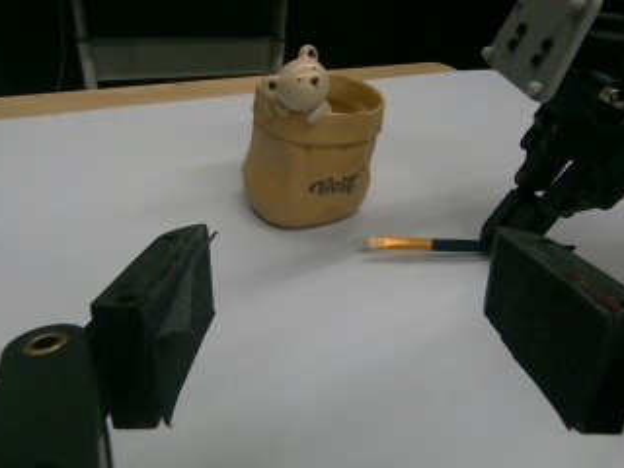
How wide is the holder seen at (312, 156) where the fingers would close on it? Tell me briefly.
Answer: Somewhere near 7.6 cm.
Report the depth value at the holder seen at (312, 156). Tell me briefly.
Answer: I'd estimate 23.9 cm.
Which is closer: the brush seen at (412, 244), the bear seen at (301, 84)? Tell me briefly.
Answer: Looks like the bear.
